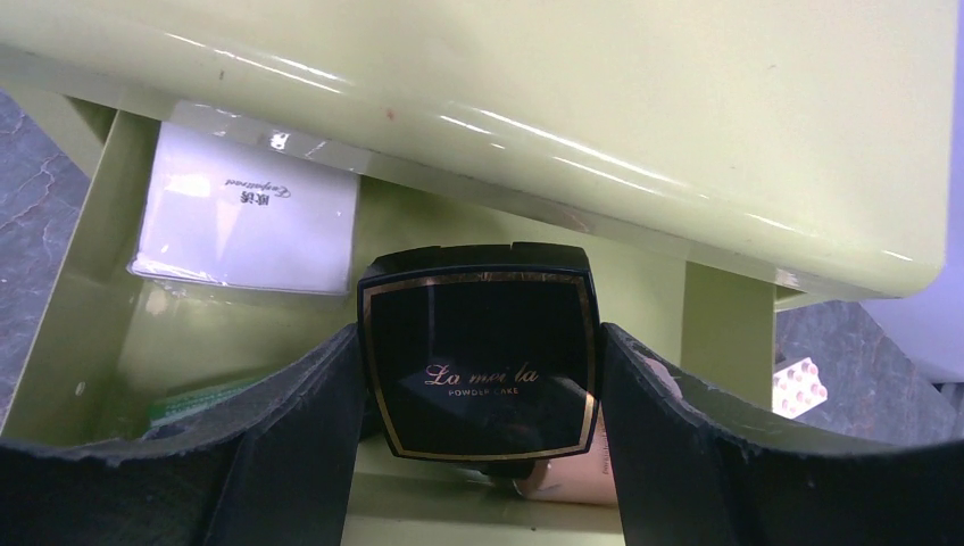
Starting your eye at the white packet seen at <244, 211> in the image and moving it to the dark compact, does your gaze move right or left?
right
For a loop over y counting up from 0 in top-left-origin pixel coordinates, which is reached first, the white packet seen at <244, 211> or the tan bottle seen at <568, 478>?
the white packet
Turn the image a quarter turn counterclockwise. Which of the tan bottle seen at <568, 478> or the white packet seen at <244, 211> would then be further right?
the tan bottle
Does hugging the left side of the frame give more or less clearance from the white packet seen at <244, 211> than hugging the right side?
less
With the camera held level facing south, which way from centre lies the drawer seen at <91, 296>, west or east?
east
